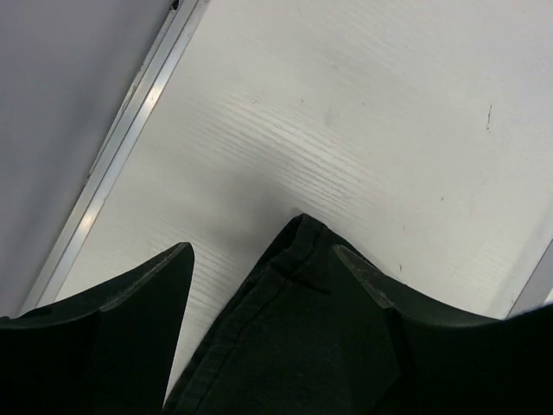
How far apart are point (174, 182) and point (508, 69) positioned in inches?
9.05

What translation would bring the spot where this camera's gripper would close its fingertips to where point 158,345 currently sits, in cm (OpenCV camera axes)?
(-3.2, 2.6, -4.1)

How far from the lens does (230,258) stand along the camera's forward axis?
0.224 m

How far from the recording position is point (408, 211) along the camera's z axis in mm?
227

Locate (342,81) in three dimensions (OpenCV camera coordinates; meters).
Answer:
(0.044, -0.084, 0.215)

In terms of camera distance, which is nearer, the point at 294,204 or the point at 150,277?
the point at 150,277

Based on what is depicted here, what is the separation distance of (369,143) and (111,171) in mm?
168

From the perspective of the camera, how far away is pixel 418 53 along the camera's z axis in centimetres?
21.5

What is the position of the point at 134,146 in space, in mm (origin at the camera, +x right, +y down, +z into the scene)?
(-88, -42, 214)

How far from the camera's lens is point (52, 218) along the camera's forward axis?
206 mm

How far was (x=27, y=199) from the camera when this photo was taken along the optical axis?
0.180 metres

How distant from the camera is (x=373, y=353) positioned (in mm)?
87

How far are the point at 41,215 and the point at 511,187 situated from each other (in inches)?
11.90

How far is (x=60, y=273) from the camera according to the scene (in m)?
0.221

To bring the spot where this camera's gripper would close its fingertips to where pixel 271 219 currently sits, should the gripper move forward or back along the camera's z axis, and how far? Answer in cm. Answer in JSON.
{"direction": "forward", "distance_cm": 7.3}

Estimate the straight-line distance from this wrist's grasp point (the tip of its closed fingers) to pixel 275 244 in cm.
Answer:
7.3

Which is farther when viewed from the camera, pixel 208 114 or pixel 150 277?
pixel 208 114

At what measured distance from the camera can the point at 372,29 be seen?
0.212 meters

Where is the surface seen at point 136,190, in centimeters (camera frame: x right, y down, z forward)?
(-8.8, -1.4, 21.6)

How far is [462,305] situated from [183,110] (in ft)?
0.761

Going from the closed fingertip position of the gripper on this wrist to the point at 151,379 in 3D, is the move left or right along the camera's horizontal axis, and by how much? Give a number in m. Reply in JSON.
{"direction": "left", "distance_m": 0.032}

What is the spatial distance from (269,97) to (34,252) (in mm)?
175

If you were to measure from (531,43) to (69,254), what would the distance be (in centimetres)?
33.2

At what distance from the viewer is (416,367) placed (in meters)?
0.061

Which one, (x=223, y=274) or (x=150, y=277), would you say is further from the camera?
(x=223, y=274)
